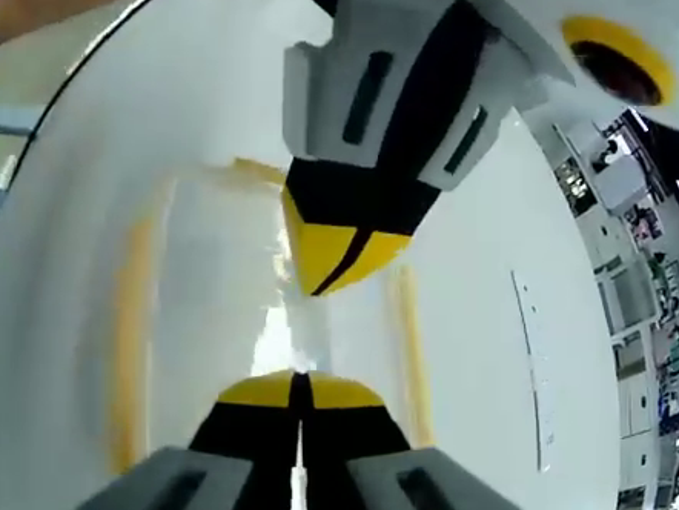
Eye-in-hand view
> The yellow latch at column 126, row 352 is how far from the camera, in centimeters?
Around 15.6 centimeters.
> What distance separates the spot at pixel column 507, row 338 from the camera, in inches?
Depth: 14.2 inches.
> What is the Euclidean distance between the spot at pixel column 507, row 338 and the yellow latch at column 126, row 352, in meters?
roughly 0.397 meters
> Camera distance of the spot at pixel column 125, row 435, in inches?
5.3 inches.
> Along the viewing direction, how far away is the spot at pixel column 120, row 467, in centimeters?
The camera is 12.3 centimeters from the spot at pixel column 120, row 467.
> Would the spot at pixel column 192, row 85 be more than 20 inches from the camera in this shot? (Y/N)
N.
